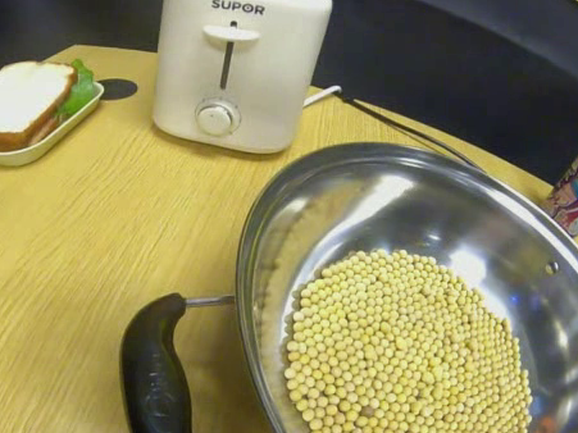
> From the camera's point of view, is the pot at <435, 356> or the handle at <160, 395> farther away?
Probably the pot.
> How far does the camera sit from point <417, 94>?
I'd estimate 605 mm.
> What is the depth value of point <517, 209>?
Point <517, 209> sits about 275 mm away.
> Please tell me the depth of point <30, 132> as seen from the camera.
I'd estimate 257 mm.
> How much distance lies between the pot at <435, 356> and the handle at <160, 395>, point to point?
Around 178 mm, point to point.
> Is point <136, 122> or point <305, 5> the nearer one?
That would be point <305, 5>.
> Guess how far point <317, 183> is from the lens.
About 236 mm.
